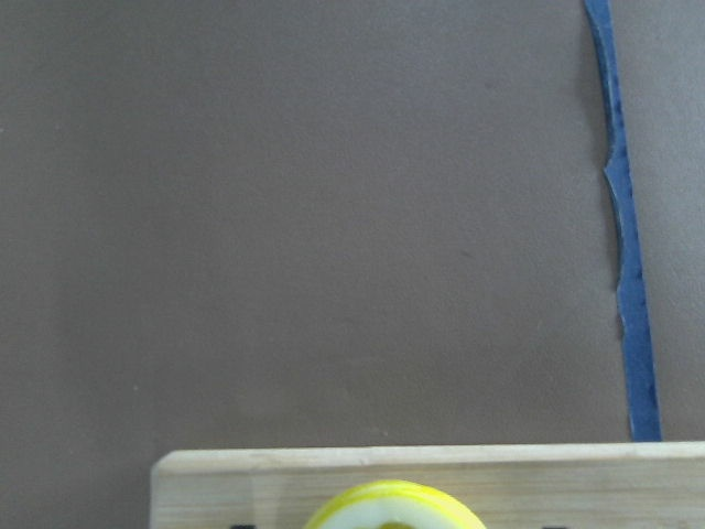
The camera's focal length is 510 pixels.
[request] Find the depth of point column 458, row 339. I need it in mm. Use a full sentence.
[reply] The range from the camera to point column 458, row 339 is 175 millimetres.
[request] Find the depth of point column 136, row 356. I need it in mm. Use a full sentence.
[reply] The range from the camera to point column 136, row 356 is 175 millimetres.
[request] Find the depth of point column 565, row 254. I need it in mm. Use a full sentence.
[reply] The range from the camera to point column 565, row 254 is 179 millimetres.
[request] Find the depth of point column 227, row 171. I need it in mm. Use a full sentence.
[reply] The range from the camera to point column 227, row 171 is 184 millimetres.
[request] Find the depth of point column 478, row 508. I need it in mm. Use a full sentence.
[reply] The range from the camera to point column 478, row 508 is 153 millimetres.
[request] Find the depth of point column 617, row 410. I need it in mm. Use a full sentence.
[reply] The range from the camera to point column 617, row 410 is 172 millimetres.
